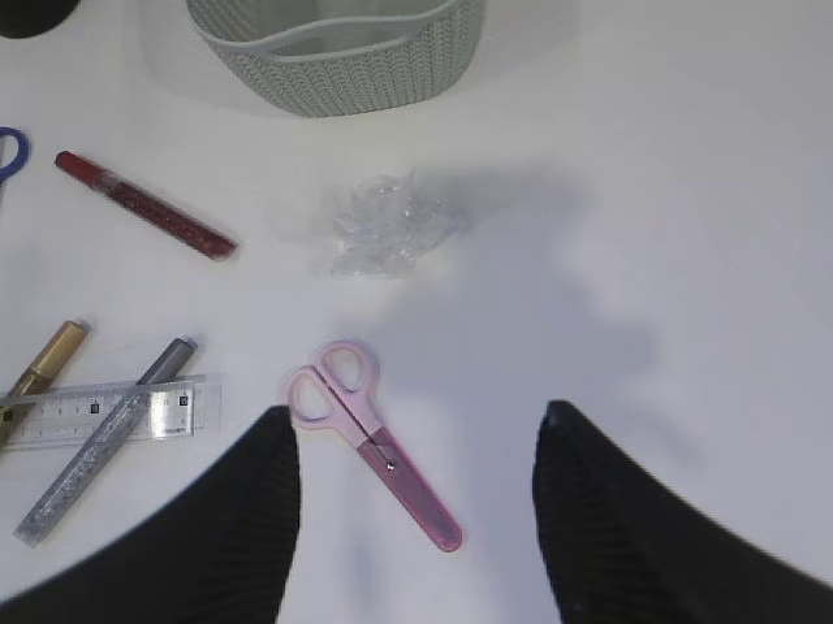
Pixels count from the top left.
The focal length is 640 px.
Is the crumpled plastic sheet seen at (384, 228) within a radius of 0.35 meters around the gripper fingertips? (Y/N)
Y
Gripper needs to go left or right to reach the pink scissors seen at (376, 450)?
The pink scissors seen at (376, 450) lies to the gripper's left.
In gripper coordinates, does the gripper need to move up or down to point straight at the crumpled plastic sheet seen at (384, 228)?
To aim directly at the crumpled plastic sheet seen at (384, 228), the end effector must shift, in its own frame, down.
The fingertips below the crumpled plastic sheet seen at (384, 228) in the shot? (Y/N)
Y.
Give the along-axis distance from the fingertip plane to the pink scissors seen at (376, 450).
Ignoring sideways offset, the pink scissors seen at (376, 450) is ahead of the fingertips along the approach axis by 6.6 inches.
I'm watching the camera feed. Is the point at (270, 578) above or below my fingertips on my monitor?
In the frame, the point at (270, 578) is below the fingertips.
